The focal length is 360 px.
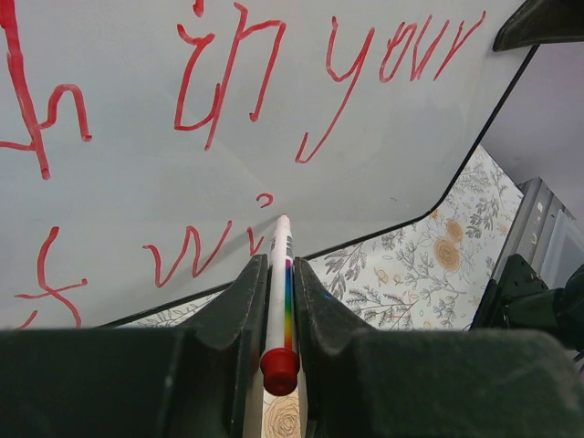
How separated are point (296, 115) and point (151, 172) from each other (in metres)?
0.07

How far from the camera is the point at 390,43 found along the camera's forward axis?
166 millimetres

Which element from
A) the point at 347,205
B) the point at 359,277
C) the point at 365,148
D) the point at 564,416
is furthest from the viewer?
the point at 359,277

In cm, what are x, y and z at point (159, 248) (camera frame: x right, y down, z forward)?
(-6.5, 1.4, 18.6)

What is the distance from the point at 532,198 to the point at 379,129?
1.607 ft

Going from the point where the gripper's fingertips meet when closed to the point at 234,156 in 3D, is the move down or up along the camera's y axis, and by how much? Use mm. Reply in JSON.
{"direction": "up", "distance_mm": 49}

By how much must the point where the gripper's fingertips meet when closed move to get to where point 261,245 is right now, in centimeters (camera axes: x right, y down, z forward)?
(-1.4, -0.3, 8.2)

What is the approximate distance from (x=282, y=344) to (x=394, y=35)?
0.483 feet

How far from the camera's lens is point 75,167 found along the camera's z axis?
132 millimetres

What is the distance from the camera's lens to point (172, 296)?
223mm

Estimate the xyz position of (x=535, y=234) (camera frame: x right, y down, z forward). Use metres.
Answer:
(0.369, 0.019, 0.521)

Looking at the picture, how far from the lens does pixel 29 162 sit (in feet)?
0.40

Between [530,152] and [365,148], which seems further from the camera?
[530,152]

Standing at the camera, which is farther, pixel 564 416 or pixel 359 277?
pixel 359 277

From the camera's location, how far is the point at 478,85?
225mm

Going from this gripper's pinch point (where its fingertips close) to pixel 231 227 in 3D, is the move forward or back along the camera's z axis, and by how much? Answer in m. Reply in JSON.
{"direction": "forward", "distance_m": 0.054}

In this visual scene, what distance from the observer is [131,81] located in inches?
4.78

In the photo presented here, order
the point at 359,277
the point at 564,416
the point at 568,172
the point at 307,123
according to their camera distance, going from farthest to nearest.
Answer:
the point at 568,172 > the point at 359,277 > the point at 307,123 > the point at 564,416

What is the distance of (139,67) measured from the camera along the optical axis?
11.9 cm

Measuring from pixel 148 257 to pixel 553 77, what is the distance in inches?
22.84

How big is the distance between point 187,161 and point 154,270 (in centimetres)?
7.3

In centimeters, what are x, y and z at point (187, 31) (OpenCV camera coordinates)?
(-3.3, -6.4, 11.9)

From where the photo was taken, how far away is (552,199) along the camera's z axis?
0.59 metres

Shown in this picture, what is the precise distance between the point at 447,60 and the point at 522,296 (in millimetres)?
319

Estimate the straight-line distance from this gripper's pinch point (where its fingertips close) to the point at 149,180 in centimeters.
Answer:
6.7

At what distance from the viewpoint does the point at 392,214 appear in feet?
0.96

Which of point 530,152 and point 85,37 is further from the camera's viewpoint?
point 530,152
